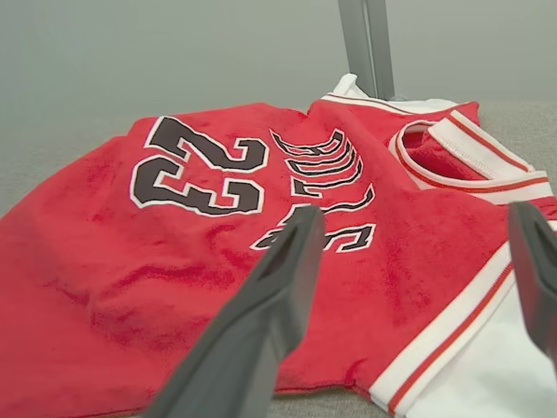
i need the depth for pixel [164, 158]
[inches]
12.7 in.
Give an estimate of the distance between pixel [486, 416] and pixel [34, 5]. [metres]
1.002 m.
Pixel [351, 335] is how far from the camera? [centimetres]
21.6 cm.
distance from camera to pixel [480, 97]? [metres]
0.717 m.
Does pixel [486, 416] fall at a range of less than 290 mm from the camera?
Yes.
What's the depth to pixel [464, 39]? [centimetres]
67.4 cm.
